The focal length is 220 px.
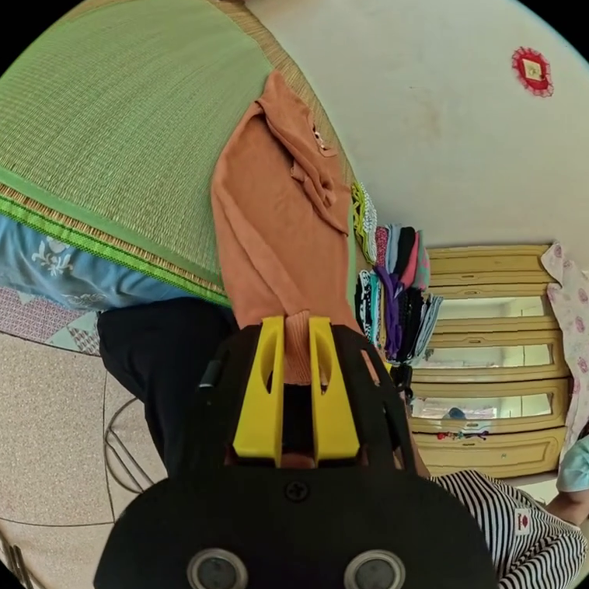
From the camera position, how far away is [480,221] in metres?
1.331

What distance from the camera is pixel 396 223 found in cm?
156.6

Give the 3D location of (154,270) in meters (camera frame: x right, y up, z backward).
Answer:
(-0.157, 0.031, -0.217)

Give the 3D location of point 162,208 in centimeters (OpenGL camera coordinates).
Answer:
(-16.0, 11.0, -23.1)

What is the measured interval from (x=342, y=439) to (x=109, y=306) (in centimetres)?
46.1

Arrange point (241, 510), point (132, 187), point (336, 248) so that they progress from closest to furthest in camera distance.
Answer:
point (241, 510)
point (132, 187)
point (336, 248)

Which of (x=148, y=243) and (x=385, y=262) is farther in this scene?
(x=385, y=262)

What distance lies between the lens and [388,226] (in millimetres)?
1403

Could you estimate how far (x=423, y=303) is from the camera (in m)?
1.239

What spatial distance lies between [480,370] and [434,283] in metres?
0.816

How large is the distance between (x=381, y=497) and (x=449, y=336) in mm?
1897

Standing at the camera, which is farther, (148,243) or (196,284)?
(196,284)

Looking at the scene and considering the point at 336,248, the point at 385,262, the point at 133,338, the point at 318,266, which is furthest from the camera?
the point at 385,262

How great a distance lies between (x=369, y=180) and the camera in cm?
123.9

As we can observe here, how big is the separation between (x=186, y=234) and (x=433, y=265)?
1.960 metres

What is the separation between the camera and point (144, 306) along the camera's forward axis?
0.294 meters

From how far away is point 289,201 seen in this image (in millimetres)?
516

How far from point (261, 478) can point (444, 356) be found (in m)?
1.907

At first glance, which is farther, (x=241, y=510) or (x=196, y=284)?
(x=196, y=284)

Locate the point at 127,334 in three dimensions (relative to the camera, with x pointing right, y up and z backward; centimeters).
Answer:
(-25.4, -5.2, -27.1)

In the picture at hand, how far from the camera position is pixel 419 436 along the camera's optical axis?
1.288 m

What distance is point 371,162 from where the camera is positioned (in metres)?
1.112

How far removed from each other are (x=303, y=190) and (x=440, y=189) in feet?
3.850
